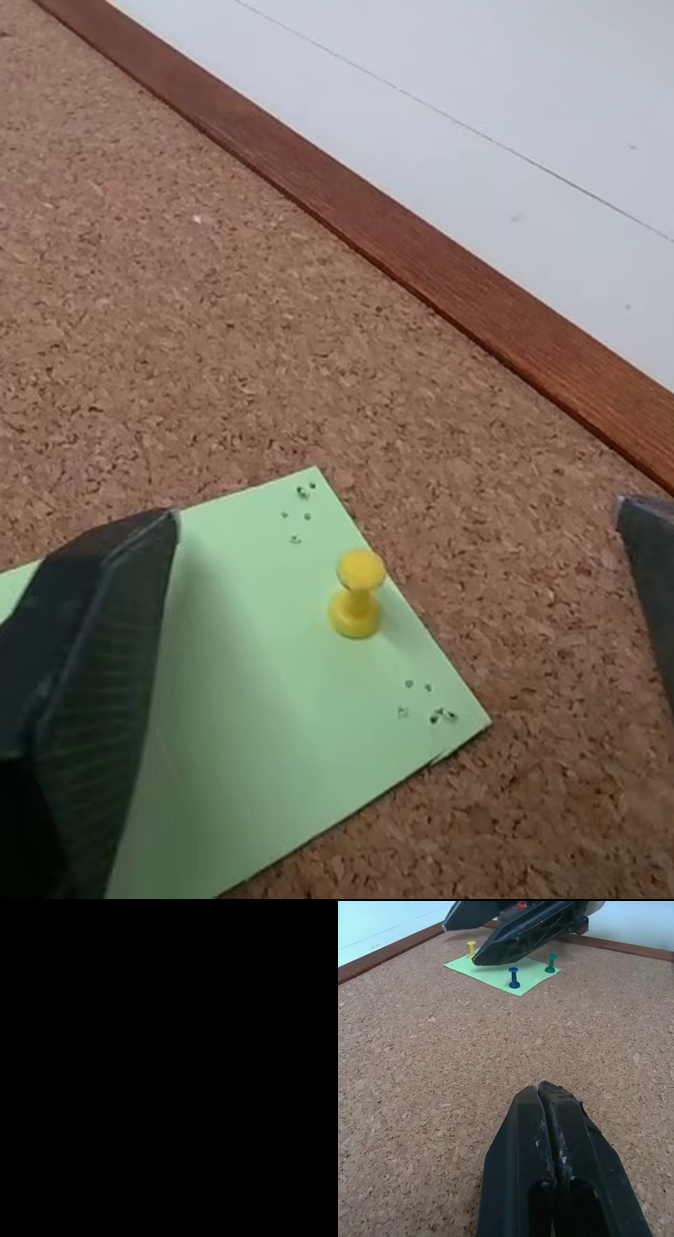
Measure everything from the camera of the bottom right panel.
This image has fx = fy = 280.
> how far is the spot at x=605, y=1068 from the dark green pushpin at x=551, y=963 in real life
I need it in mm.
roughly 111 millimetres
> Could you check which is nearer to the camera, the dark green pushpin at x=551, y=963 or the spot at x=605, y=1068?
the spot at x=605, y=1068
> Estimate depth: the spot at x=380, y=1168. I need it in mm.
roughly 98 millimetres
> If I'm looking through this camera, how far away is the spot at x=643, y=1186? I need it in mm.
roughly 92 millimetres
